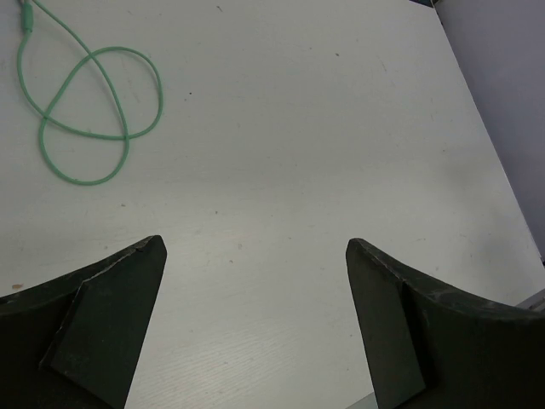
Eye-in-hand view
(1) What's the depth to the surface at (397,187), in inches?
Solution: 20.6 inches
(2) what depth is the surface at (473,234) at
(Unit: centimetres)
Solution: 58.5 centimetres
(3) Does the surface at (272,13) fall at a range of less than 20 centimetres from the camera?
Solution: no
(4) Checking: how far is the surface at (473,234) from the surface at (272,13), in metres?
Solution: 0.501 metres
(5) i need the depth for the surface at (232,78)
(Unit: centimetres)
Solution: 43.0 centimetres
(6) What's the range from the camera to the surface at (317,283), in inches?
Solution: 15.8 inches
